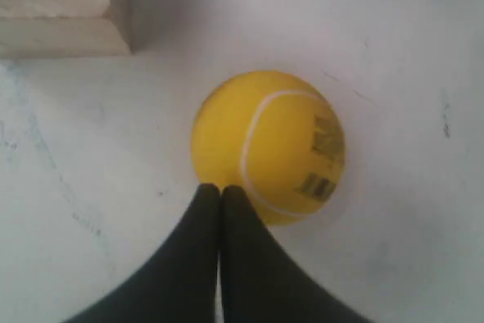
For a student exercise: find the displacement, in the gripper frame, from the fingertips to the yellow tennis ball. Reply in plain English. -> 0.016 meters to the right, 0.018 meters up and 0.017 meters forward in the hand's frame.
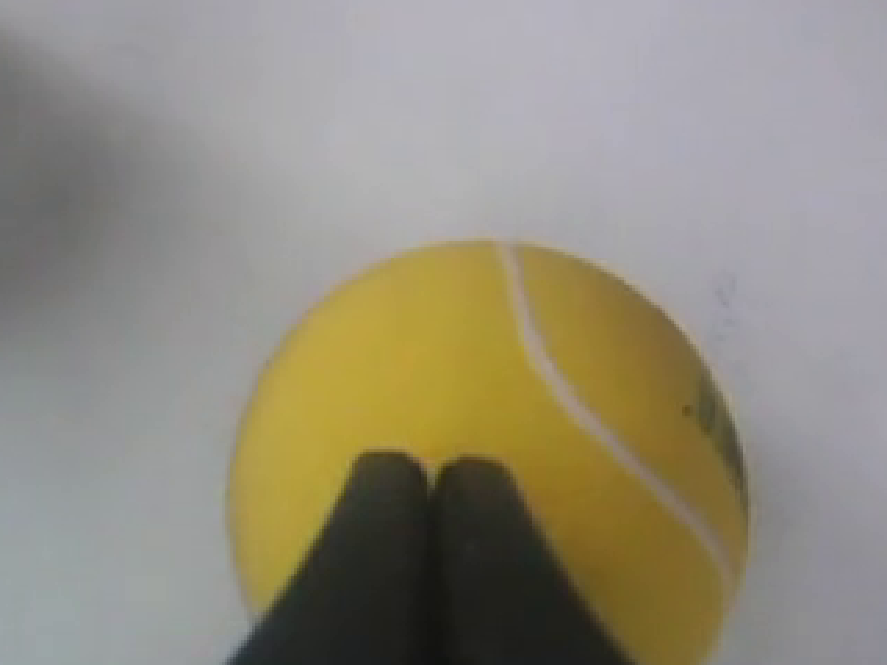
For a student exercise: find the displacement, in the gripper frame, from the fingertips to the yellow tennis ball. Reply in plain English. -> 0.009 meters to the right, 0.015 meters up and 0.010 meters forward in the hand's frame.
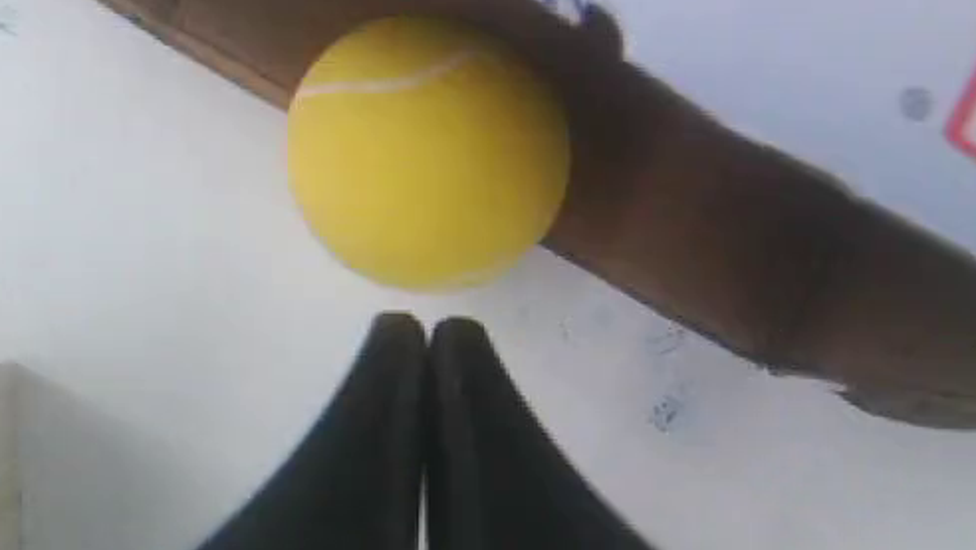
For a student exercise: find the displacement, in the gripper frame, from the fingertips to the yellow tennis ball. Reply in plain English. -> 0.001 meters to the right, 0.007 meters up and 0.067 meters forward in the hand's frame.
